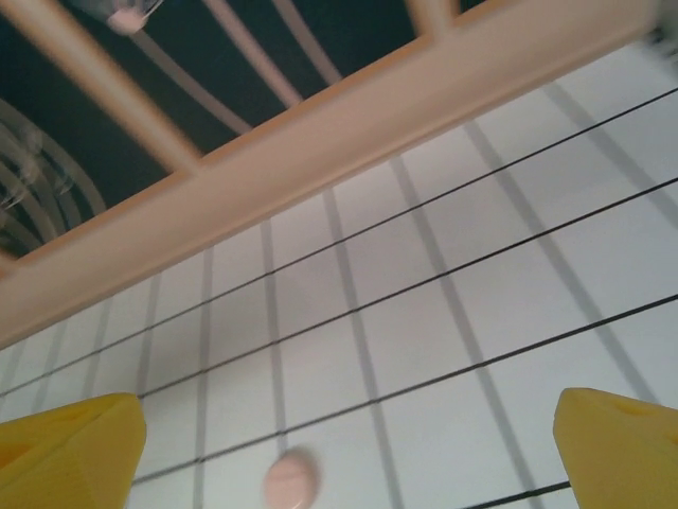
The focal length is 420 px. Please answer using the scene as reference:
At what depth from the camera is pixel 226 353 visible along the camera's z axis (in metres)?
0.495

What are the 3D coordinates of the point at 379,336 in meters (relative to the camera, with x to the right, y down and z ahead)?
(0.041, 0.077, 0.417)

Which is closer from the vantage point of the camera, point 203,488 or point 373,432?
point 373,432

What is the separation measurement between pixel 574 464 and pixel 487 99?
1.718ft

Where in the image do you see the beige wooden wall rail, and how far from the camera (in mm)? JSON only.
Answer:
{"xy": [318, 148], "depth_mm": 560}

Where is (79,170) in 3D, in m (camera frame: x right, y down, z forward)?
(-0.332, -0.114, 0.532)

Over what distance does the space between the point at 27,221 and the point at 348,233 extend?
45.3 centimetres

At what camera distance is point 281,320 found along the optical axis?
484 mm

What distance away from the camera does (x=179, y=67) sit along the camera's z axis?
17.93 inches

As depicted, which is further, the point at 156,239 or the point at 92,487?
the point at 156,239

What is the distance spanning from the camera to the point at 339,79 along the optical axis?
0.492 meters

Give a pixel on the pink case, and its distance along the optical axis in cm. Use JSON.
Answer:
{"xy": [290, 479], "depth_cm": 37.5}

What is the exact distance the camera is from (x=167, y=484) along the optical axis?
43.3 centimetres

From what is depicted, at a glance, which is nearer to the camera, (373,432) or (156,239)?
(373,432)

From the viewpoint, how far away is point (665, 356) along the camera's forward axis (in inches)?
11.97

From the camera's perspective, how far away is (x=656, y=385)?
0.975 ft

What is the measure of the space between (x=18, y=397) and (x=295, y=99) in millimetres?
608

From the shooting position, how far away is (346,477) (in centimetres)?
35.8

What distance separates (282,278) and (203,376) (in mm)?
148
